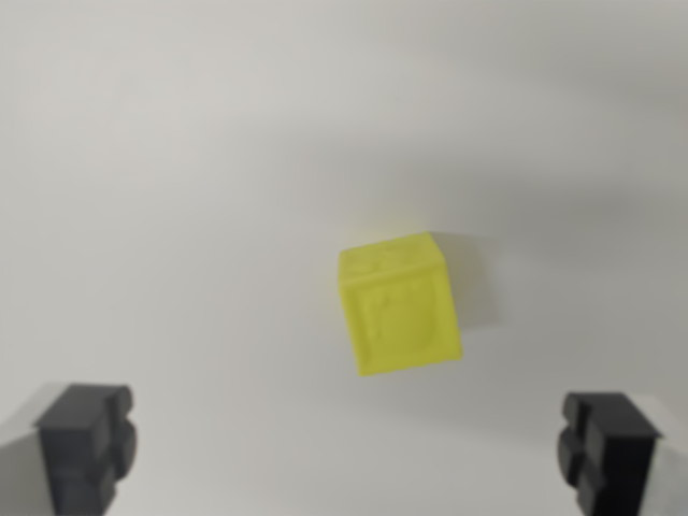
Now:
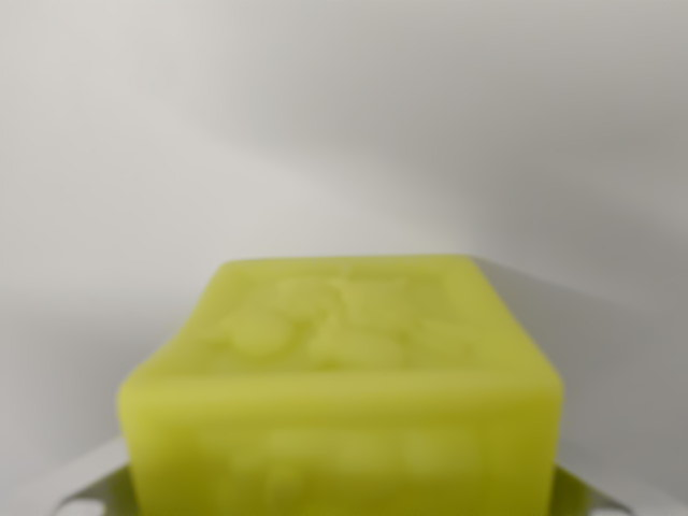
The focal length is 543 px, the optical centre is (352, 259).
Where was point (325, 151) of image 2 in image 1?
[372, 204]
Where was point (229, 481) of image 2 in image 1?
[370, 303]
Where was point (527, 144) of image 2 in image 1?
[442, 187]
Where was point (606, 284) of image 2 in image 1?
[483, 230]
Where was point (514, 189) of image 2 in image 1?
[441, 204]
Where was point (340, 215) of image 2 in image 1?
[382, 225]
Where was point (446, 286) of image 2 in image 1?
[422, 242]
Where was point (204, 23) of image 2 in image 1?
[324, 172]
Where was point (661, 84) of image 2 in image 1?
[482, 158]
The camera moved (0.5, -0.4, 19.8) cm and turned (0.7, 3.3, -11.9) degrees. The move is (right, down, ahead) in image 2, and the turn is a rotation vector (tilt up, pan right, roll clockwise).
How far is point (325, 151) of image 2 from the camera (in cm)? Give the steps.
Same point in image 1: (372, 204)
Lens distortion: small
Without the rotation = (372, 204) rotated by (-0.7, -3.3, 11.9) degrees = (351, 213)
Parallax in y = 213 - 151 = 62 px
Pixels from centre = 213 - 259 = -46 px
Depth = (focal length * move down - pixels from centre * move ahead) / parallax = (543 * (-0.4) - (-46) * 19.8) / 62 = (-217.2 - (-910.8)) / 62 = 693.6 / 62 = 11.2 cm
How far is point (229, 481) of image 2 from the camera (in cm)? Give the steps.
Same point in image 1: (370, 303)
Lens distortion: small
Without the rotation = (370, 303) rotated by (-0.7, -3.3, 11.9) degrees = (329, 309)
Parallax in y = 309 - 481 = -172 px
Pixels from centre = 309 - 259 = 50 px
Depth = (focal length * move down - pixels from centre * move ahead) / parallax = (543 * (-0.4) - 50 * 19.8) / (-172) = (-217.2 - 990) / (-172) = -1207.2 / (-172) = 7.0 cm
